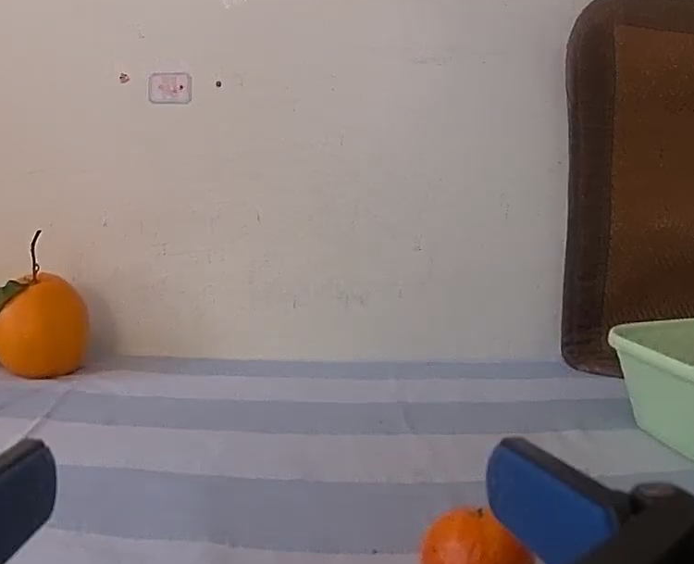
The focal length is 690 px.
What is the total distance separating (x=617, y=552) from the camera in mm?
79

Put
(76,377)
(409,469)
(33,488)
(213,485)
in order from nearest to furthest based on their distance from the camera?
(33,488) → (213,485) → (409,469) → (76,377)

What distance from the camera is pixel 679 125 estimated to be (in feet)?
1.710

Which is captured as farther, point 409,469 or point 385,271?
point 385,271

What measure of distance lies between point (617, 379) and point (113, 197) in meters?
0.423

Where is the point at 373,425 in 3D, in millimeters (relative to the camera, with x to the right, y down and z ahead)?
(16, 83, 394)

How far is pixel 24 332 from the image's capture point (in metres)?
0.458

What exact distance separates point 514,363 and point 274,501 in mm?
309

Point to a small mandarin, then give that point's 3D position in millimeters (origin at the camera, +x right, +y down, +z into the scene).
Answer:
(473, 557), at (42, 88, 209)

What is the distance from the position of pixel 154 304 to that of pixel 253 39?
0.232m

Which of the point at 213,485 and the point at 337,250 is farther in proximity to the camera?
the point at 337,250

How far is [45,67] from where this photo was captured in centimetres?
51.8

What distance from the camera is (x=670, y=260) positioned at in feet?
1.795

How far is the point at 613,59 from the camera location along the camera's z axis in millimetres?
506

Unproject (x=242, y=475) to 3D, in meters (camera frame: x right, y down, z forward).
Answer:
(-0.049, 0.093, 0.321)

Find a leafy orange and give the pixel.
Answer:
[40,326]

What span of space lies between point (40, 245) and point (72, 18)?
0.196 metres

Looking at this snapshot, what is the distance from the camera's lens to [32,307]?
1.516 feet

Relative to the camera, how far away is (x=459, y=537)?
21.4 cm
